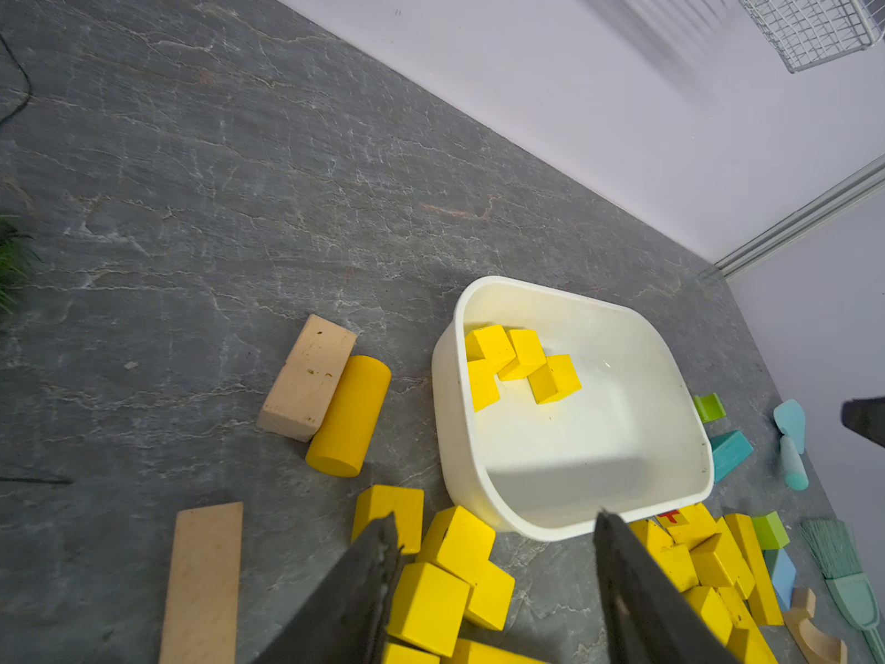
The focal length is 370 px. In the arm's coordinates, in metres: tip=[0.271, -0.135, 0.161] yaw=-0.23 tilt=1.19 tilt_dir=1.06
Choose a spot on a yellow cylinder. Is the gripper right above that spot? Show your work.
Yellow cylinder: at (341, 439)
Where the gripper would land: (328, 581)
Error right in the image ≈ -0.016 m, ignoring height (the point only appears right of the landing spot because of the viewpoint)
Error up in the image ≈ 0.059 m
Image right, in the arm's axes = (cos(yaw), sin(yaw)) = (cos(-0.23), sin(-0.23)) = (0.974, -0.228)
Image up, in the arm's axes = (-sin(yaw), cos(yaw)) = (0.228, 0.974)
Move = error right × image right + error up × image up = -0.016 × (0.974, -0.228) + 0.059 × (0.228, 0.974) = (-0.002, 0.061) m
Target = tip + move = (0.271, -0.135) + (-0.002, 0.061) = (0.269, -0.074) m
Length of the move = √((-0.002)² + 0.061²) = 0.061 m
Lined up (within 0.02 m)? 0.061 ≥ 0.02, so no
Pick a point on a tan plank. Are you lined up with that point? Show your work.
Tan plank: at (204, 563)
Where the gripper would land: (328, 581)
Error right in the image ≈ -0.057 m
Error up in the image ≈ 0.004 m
Image right, in the arm's axes = (cos(yaw), sin(yaw)) = (cos(-0.23), sin(-0.23)) = (0.974, -0.228)
Image up, in the arm's axes = (-sin(yaw), cos(yaw)) = (0.228, 0.974)
Move = error right × image right + error up × image up = -0.057 × (0.974, -0.228) + 0.004 × (0.228, 0.974) = (-0.055, 0.017) m
Target = tip + move = (0.271, -0.135) + (-0.055, 0.017) = (0.216, -0.118) m
Length of the move = √((-0.055)² + 0.017²) = 0.058 m
Lined up (within 0.02 m)? 0.058 ≥ 0.02, so no
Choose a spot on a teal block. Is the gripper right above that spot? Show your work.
Teal block: at (732, 448)
Where the gripper would land: (328, 581)
Error right in the image ≈ 0.404 m
Error up in the image ≈ 0.131 m
Image right, in the arm's axes = (cos(yaw), sin(yaw)) = (cos(-0.23), sin(-0.23)) = (0.974, -0.228)
Image up, in the arm's axes = (-sin(yaw), cos(yaw)) = (0.228, 0.974)
Move = error right × image right + error up × image up = 0.404 × (0.974, -0.228) + 0.131 × (0.228, 0.974) = (0.423, 0.035) m
Target = tip + move = (0.271, -0.135) + (0.423, 0.035) = (0.694, -0.100) m
Length of the move = √(0.423² + 0.035²) = 0.424 m
Lined up (within 0.02 m)? 0.424 ≥ 0.02, so no
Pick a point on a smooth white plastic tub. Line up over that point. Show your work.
Smooth white plastic tub: at (613, 448)
Where the gripper would land: (328, 581)
Error right in the image ≈ 0.236 m
Error up in the image ≈ 0.108 m
Image right, in the arm's axes = (cos(yaw), sin(yaw)) = (cos(-0.23), sin(-0.23)) = (0.974, -0.228)
Image up, in the arm's axes = (-sin(yaw), cos(yaw)) = (0.228, 0.974)
Move = error right × image right + error up × image up = 0.236 × (0.974, -0.228) + 0.108 × (0.228, 0.974) = (0.254, 0.051) m
Target = tip + move = (0.271, -0.135) + (0.254, 0.051) = (0.525, -0.084) m
Length of the move = √(0.254² + 0.051²) = 0.259 m
Lined up already (within 0.02 m)? 0.259 ≥ 0.02, so no
